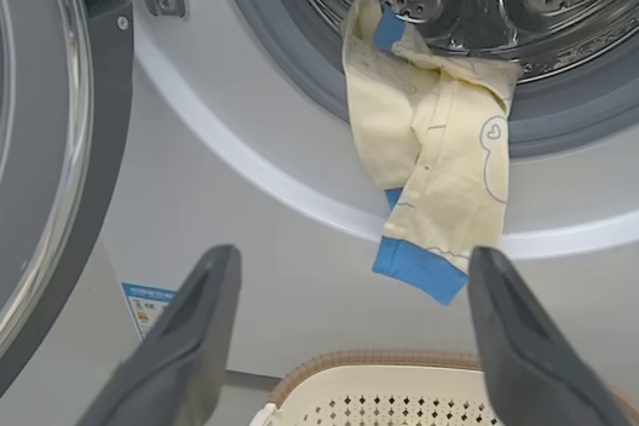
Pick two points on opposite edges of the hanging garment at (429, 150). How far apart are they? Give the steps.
Physical size ≈ 10.0 cm
Edge pixels: (355, 143), (509, 159)
Size in pixels = √((509 − 355)² + (159 − 143)²) = 155 px
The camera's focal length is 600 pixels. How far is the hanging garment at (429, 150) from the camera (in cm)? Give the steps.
Depth = focal length × physical size ÷ size in pixels = 600 × 10.0 ÷ 155 = 38.7 cm
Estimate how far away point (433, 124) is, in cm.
38.3
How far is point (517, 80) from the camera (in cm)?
41.5
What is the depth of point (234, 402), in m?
0.58
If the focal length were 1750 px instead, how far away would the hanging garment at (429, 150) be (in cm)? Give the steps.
Depth = focal length × physical size ÷ size in pixels = 1750 × 10.0 ÷ 155 = 112.9 cm
